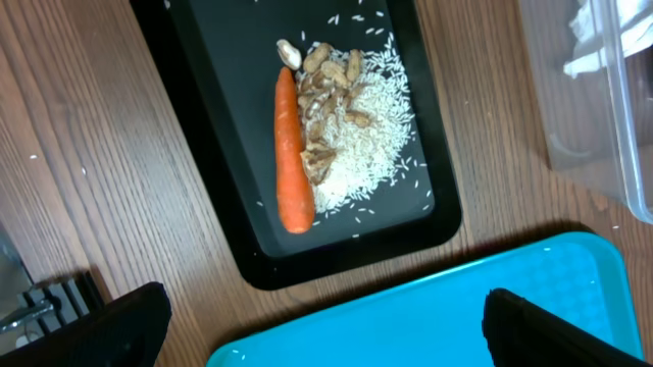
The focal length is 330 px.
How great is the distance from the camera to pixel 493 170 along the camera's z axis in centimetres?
29.3

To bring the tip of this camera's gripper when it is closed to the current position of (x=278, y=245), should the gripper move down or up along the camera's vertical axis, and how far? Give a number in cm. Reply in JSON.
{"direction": "down", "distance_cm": 2.3}

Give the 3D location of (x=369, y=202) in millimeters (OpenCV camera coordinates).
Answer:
(37, 16, 299)

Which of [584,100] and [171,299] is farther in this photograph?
[171,299]

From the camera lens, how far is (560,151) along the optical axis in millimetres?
264

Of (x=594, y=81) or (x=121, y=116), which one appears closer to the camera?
(x=594, y=81)

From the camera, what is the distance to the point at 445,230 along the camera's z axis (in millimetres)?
276

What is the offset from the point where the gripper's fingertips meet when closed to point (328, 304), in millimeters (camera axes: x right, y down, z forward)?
(1, 84, 231)

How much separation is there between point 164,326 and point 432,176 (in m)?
0.243

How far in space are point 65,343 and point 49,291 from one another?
0.340 metres

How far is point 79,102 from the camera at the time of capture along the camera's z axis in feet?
0.929

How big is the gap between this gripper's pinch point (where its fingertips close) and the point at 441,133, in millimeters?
195

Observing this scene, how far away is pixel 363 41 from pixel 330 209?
14.5 centimetres

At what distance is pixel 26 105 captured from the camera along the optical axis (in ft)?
0.933

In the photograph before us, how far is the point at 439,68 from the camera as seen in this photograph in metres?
0.273

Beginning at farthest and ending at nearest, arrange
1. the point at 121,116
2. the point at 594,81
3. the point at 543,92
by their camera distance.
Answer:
the point at 121,116 → the point at 543,92 → the point at 594,81

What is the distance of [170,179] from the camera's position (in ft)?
0.980

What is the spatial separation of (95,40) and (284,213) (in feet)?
0.696

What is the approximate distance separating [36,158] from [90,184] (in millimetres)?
51

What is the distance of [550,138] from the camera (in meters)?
0.274

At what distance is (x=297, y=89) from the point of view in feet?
0.875

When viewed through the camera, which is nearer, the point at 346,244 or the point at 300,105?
the point at 300,105

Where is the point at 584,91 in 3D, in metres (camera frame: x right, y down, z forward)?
(0.162, -0.059, 0.208)

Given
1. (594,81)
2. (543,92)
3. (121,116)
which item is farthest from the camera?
(121,116)

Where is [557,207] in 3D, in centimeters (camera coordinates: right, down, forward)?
(21.0, 2.1, 30.1)

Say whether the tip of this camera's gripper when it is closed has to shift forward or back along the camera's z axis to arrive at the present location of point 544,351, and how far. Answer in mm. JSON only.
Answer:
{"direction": "back", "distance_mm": 25}

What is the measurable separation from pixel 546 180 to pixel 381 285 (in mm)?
178
